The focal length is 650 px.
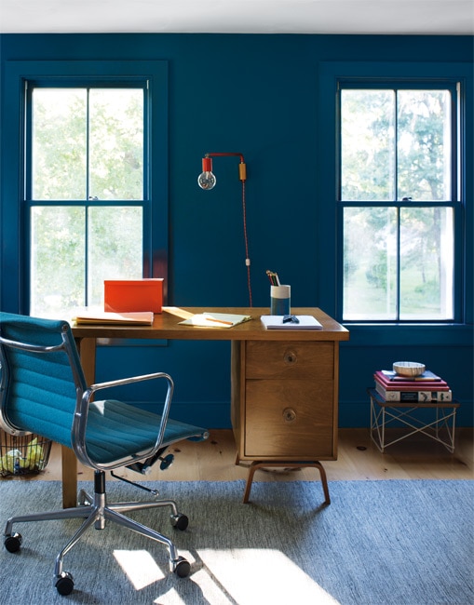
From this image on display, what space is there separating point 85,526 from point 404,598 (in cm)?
109

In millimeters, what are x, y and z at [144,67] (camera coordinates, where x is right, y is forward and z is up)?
(-537, 3791, 1369)

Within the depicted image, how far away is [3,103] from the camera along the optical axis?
3.80 metres

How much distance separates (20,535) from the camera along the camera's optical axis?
238 centimetres

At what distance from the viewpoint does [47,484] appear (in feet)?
9.91

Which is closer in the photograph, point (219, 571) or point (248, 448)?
point (219, 571)

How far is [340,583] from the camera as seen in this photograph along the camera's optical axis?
86.0 inches

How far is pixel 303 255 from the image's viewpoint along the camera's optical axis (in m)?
3.90

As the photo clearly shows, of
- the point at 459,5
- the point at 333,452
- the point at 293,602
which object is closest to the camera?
the point at 293,602

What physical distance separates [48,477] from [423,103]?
3.00m

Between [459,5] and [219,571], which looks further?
[459,5]

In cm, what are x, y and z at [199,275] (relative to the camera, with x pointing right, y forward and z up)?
(-22, 388, 16)

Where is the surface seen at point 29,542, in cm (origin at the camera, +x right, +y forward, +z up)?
(-78, 245, -90)

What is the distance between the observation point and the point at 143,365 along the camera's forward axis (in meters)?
3.91

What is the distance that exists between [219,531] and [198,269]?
5.66 feet

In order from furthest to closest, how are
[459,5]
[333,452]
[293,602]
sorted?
[459,5] → [333,452] → [293,602]

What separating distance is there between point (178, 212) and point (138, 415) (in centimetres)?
169

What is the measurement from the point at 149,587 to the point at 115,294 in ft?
4.35

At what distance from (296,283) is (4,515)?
2.06m

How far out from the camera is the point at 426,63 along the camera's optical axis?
385cm

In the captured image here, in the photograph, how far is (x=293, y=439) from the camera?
2695mm

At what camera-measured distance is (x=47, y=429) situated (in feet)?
7.26

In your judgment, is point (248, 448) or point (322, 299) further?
point (322, 299)
